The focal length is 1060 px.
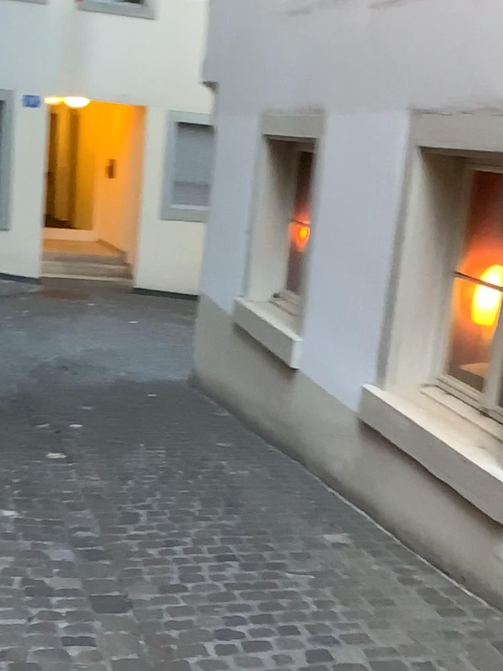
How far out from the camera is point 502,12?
3.72 metres

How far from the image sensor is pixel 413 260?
4.48 m

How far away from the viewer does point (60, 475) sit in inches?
194

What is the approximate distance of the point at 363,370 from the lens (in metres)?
4.83

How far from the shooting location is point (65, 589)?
11.3ft

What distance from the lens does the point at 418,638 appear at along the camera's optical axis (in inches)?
126

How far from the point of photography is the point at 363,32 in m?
4.99

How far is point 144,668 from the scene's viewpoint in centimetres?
288

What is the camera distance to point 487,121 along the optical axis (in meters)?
3.80

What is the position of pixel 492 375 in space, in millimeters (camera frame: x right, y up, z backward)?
(961, -159, -4215)
